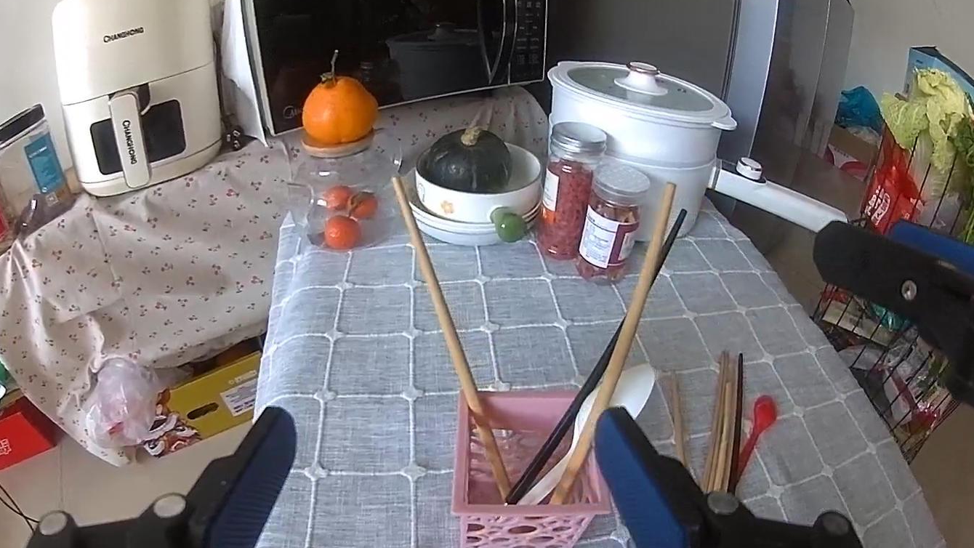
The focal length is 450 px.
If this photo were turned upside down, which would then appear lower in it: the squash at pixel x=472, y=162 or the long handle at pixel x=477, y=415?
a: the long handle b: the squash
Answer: b
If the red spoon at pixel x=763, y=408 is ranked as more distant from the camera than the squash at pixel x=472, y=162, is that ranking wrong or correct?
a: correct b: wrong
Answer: b
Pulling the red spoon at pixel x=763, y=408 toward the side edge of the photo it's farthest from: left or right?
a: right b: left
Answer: b
